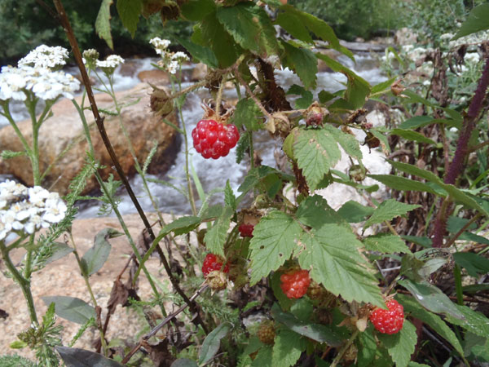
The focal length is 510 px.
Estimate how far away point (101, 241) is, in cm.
25.7
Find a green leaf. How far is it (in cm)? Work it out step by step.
Position in the image: (338, 263)
Edges: (253, 232), (382, 306)
Apparent size = √((382 − 253)² + (306 − 232)²) = 149 px
Actual size ≈ 5.1 cm
Distance = focal length × actual size / apparent size = 510 × 5.1 / 149 = 17.5 cm
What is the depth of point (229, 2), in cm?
17.7
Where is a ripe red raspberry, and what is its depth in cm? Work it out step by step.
Position in the image: (214, 139)
Edges: (192, 138), (239, 138)
Apparent size = 239 − 192 = 47 px
Actual size ≈ 1.6 cm
Distance = focal length × actual size / apparent size = 510 × 1.6 / 47 = 17.4 cm
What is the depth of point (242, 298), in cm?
28.2
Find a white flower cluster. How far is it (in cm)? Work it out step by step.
Position in the image: (46, 57)
Edges: (19, 60), (67, 55)
Apparent size = √((67 − 19)² + (60 − 55)²) = 48 px
Actual size ≈ 2.0 cm
Distance = focal length × actual size / apparent size = 510 × 2.0 / 48 = 21.2 cm
